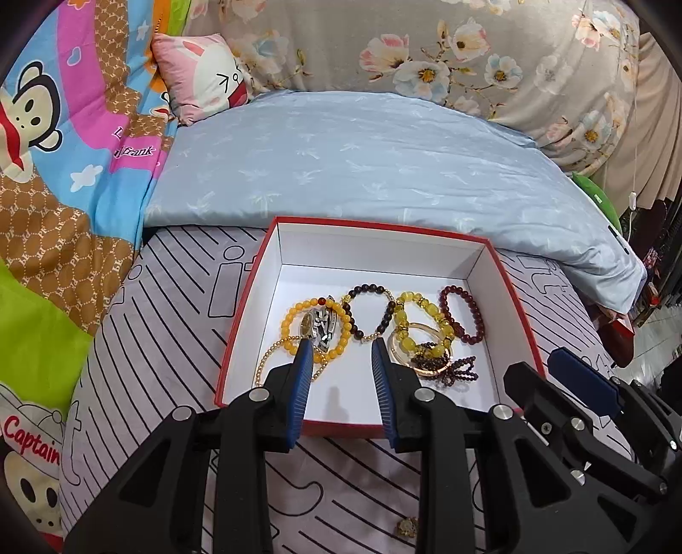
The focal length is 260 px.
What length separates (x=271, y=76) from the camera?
0.763 metres

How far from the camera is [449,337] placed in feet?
0.742

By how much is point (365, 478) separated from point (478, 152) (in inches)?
28.94

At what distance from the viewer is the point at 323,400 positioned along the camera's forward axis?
192mm

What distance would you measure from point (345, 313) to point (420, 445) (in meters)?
0.176

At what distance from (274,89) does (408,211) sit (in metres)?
0.887

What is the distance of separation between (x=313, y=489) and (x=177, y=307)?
0.708 ft

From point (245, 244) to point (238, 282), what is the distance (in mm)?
61

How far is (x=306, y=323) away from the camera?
0.230 m

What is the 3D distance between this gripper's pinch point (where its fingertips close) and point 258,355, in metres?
0.113

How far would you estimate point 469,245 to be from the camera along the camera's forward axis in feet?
0.848

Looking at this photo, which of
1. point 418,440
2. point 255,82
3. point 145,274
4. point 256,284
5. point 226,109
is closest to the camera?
point 418,440

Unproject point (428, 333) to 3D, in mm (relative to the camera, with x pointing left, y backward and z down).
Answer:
(-84, -240, 54)

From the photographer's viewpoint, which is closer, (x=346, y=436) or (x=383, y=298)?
(x=346, y=436)

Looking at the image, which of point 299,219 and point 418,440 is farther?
point 299,219

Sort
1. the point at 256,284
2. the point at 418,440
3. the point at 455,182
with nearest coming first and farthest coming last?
the point at 418,440
the point at 256,284
the point at 455,182

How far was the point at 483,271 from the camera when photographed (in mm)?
257

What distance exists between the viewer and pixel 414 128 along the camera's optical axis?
63.7 cm

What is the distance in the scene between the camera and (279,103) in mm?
711

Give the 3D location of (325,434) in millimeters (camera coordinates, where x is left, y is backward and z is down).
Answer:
(11, -160, 111)

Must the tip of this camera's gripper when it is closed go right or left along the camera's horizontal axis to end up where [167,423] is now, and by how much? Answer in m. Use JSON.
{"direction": "left", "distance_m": 0.052}

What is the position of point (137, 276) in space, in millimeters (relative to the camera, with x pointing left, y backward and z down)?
(257, -256, 0)

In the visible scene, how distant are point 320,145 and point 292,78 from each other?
24.35 inches

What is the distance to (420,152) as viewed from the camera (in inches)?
19.25

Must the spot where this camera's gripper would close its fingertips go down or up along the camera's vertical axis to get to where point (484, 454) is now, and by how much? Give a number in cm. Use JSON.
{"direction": "down", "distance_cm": 1.9}

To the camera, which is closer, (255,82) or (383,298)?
(383,298)

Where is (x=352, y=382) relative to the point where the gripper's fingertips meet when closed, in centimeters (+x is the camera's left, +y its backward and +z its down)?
(-0.9, -7.4, 5.2)
